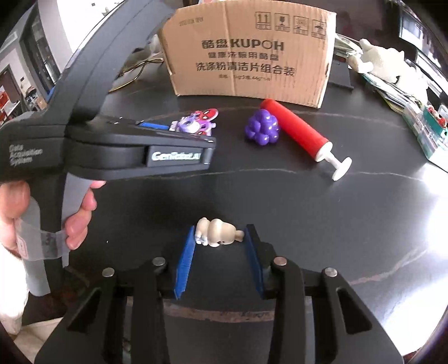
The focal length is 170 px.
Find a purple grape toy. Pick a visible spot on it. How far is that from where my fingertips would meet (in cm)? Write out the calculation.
Where the fingertips would meet: at (221, 229), depth ≈ 12.9 cm
Purple grape toy: at (262, 128), depth ≈ 16.6 cm
Forward = object depth - fingertip depth = 16.6 - 12.9 = 3.7 cm
Right of the fingertips ≈ 4.2 cm
Down from the fingertips ≈ -9.2 cm
Straight-line distance = √(forward² + right² + down²) = √(3.7² + 4.2² + (-9.2)²) = 10.8 cm
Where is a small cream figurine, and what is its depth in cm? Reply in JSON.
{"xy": [213, 233], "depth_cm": 11.4}
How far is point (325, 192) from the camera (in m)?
0.14
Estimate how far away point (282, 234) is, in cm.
12.6
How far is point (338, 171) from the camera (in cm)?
13.3
